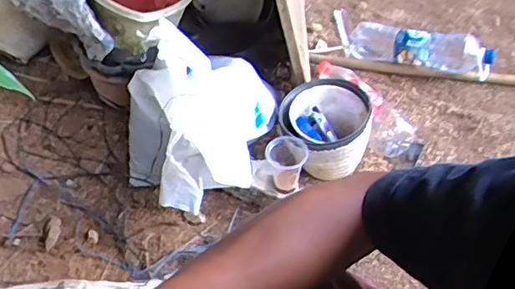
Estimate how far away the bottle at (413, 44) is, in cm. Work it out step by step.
Opposite edges: (349, 39), (495, 57)
True span ≈ 34.3 cm
Span in the image = sqrt((495 - 349)^2 + (57 - 39)^2) = 147 px
Focal length ≈ 540 px
Distance from the camera = focal length * true span / span in the image = 540 * 34.3 / 147 = 126.0 cm
